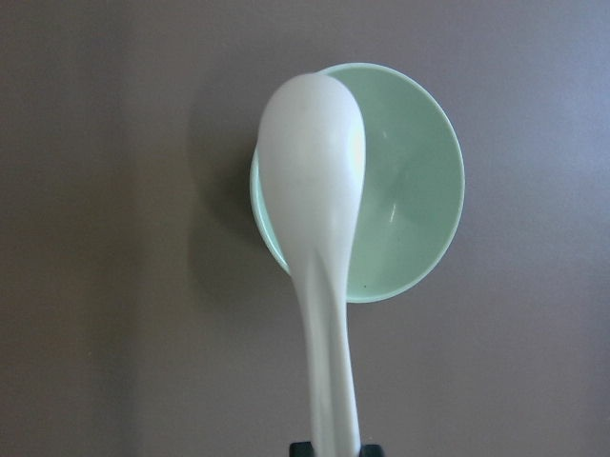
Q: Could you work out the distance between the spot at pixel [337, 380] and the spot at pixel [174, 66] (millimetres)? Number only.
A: 202
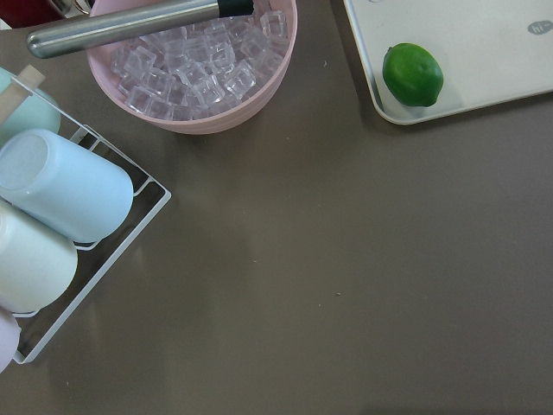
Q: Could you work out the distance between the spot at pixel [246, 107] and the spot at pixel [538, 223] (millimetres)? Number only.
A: 305
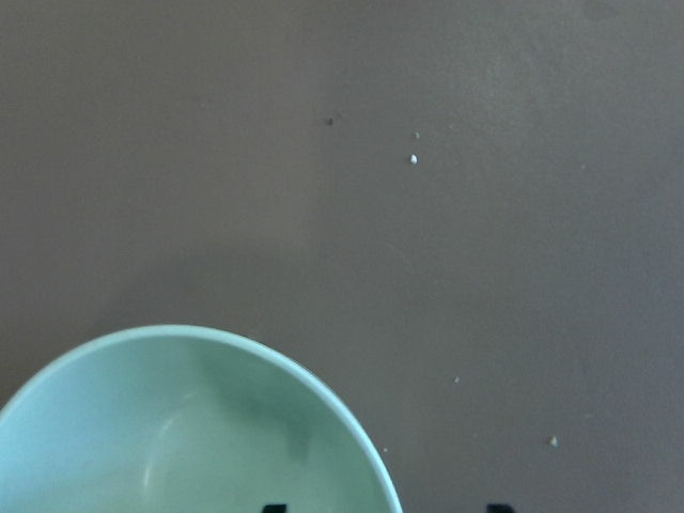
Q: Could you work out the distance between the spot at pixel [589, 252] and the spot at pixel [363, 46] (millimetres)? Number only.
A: 119
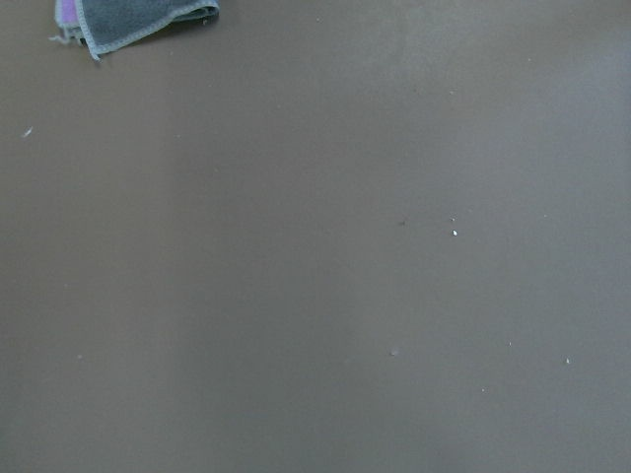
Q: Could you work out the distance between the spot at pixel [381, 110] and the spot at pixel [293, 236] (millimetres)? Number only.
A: 114
